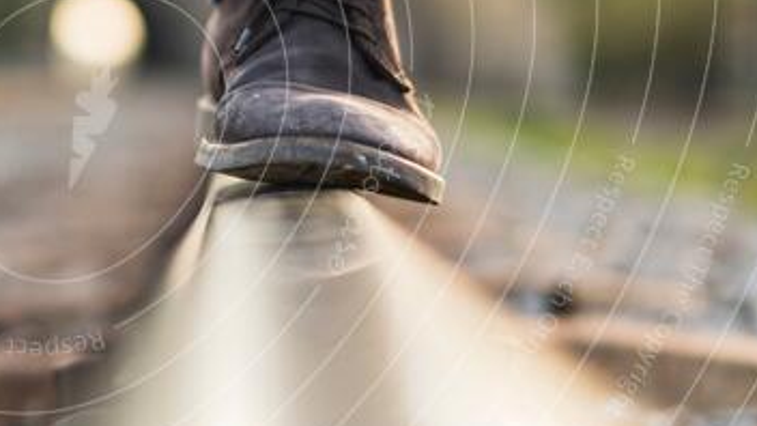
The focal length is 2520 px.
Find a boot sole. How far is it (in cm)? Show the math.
Pixel: (323, 166)
Endpoints: (198, 151), (441, 181)
Span in pixels = √((441 - 198)² + (181 - 151)²) = 245 px
True span ≈ 10.9 cm
Depth = focal length · true span / span in pixels = 2520 · 10.9 / 245 = 112.1 cm
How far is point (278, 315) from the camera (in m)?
1.144
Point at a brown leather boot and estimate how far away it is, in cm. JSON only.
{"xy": [315, 69], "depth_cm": 116.1}
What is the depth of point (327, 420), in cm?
114.5
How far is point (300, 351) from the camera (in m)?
1.143
